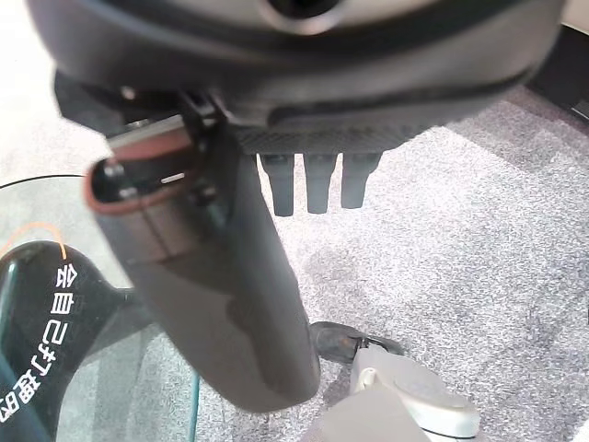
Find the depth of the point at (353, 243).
It's roughly 574 millimetres from the lens.
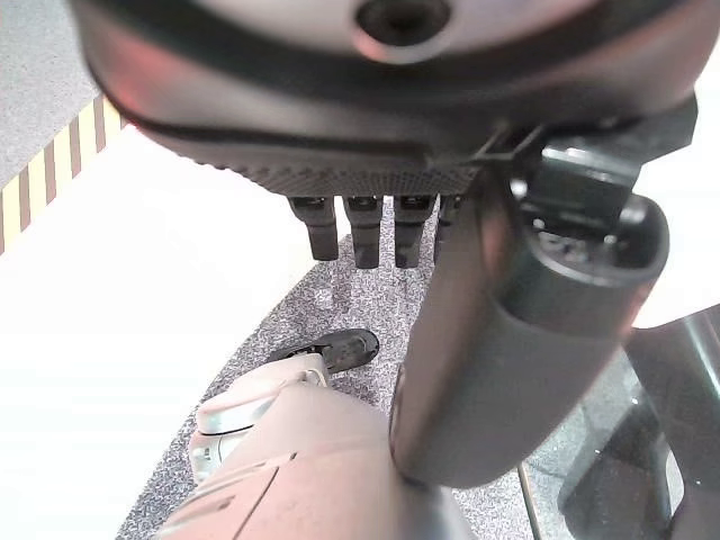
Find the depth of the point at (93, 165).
It's roughly 583 millimetres from the lens.
